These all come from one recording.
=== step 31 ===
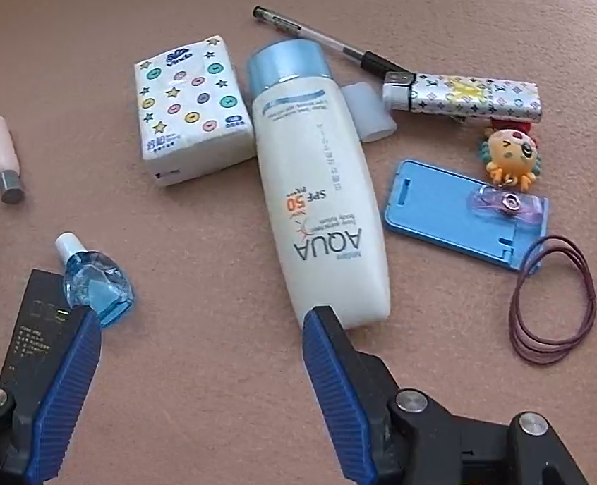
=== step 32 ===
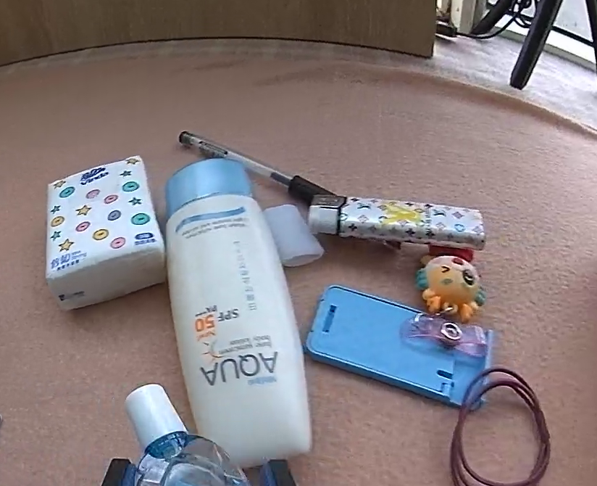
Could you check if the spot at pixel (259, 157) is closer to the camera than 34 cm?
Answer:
Yep.
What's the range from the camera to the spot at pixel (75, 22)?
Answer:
38.7 cm.
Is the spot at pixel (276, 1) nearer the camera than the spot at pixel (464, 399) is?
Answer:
Nope.
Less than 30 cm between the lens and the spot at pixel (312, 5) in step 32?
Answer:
Nope.
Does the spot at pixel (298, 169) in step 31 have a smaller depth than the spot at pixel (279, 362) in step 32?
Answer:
Nope.
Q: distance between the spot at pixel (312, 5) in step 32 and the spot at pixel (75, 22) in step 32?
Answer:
23.6 cm.
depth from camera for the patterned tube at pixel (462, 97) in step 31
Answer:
18.9 cm.
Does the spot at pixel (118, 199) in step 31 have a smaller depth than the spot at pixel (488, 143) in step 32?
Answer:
Yep.
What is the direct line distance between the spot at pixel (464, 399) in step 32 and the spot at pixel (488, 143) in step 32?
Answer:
19.2 cm.
